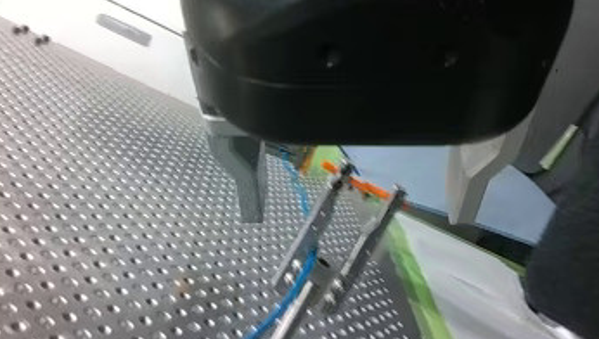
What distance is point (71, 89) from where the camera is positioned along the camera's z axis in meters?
0.65

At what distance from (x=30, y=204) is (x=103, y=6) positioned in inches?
34.15

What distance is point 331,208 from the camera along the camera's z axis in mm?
215

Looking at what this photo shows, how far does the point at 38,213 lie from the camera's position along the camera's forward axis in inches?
14.96

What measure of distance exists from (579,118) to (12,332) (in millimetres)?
1285

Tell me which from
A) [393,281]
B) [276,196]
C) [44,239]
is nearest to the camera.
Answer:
[44,239]

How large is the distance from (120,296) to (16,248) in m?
0.07

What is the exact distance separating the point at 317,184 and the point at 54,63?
0.39 meters

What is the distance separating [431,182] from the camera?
3.390ft

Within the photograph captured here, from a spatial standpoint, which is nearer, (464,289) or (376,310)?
(376,310)

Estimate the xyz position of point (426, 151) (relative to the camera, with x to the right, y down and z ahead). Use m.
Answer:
(0.292, -0.042, 1.197)

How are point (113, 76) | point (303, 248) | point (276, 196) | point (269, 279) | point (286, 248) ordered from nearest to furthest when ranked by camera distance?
point (303, 248)
point (269, 279)
point (286, 248)
point (276, 196)
point (113, 76)

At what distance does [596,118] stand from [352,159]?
2.104ft

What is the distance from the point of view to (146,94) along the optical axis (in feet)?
2.53

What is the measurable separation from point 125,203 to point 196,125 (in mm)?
317

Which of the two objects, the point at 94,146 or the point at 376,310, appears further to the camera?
the point at 94,146

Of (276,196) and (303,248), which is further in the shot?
(276,196)

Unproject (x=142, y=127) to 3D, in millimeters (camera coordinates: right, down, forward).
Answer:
(-188, -51, 643)

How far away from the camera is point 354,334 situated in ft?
1.42

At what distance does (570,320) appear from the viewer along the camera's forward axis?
2.555 feet

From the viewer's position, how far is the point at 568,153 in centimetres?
125.1

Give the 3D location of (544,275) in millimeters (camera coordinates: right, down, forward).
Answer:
(384, 167, 810)

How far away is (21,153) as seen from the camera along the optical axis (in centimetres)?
44.8
